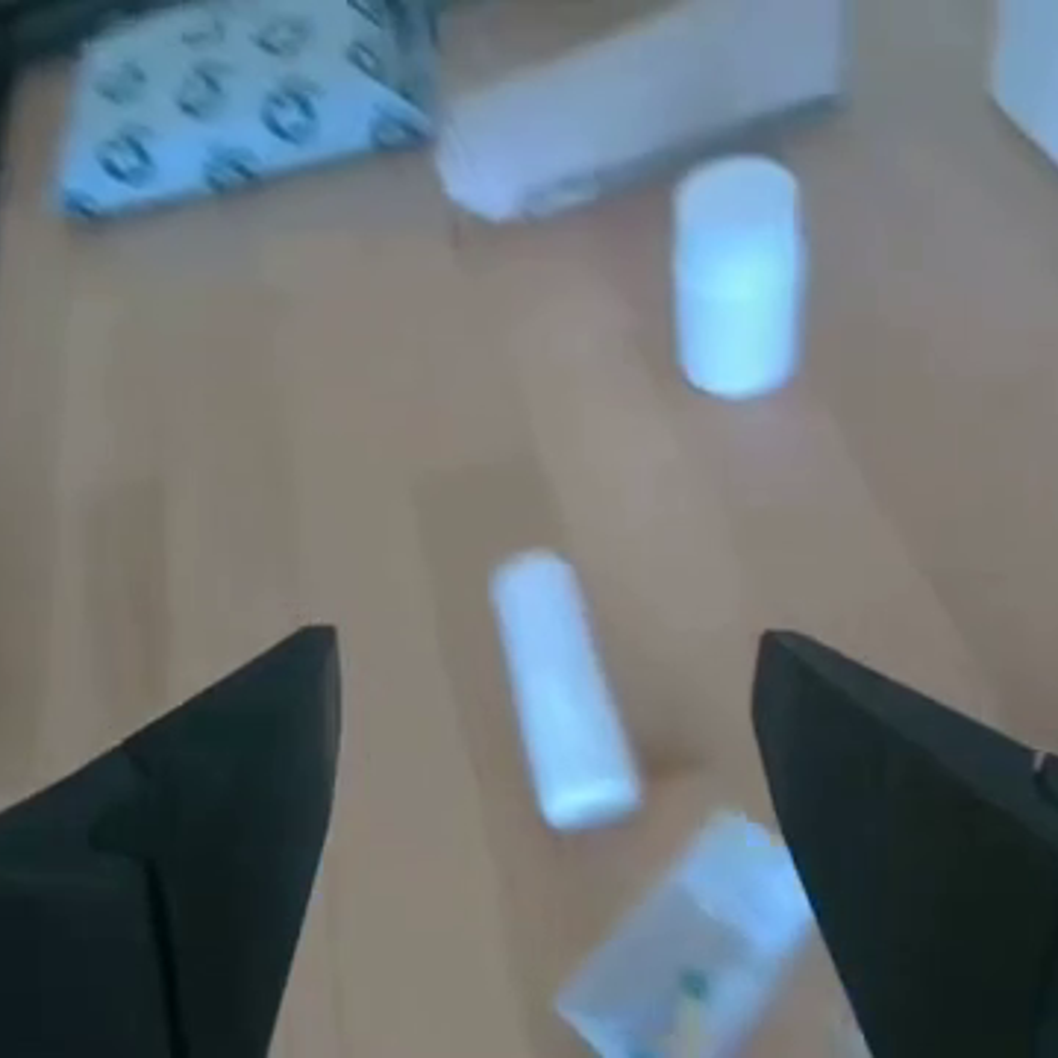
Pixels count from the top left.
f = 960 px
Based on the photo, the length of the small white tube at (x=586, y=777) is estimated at 7.9cm.
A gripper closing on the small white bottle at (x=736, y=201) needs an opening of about 3.9cm.
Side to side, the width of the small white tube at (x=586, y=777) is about 2.6cm.
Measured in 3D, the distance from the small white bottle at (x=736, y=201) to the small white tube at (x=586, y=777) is 16.9cm.
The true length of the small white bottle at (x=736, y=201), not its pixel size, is 7.7cm.
